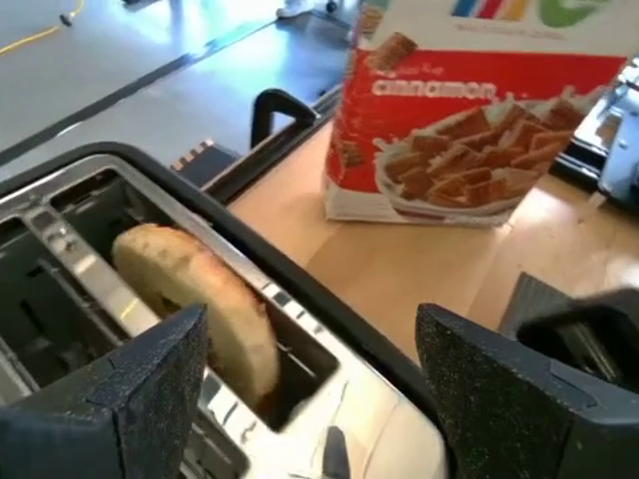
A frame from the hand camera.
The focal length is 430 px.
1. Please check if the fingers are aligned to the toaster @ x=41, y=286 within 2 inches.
no
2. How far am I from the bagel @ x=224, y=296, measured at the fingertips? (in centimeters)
6.3 centimeters
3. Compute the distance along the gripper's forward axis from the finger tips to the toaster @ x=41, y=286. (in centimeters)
6.8 centimeters
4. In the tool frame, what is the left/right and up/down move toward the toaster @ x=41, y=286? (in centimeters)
10.7 centimeters to the left, then 2.4 centimeters down
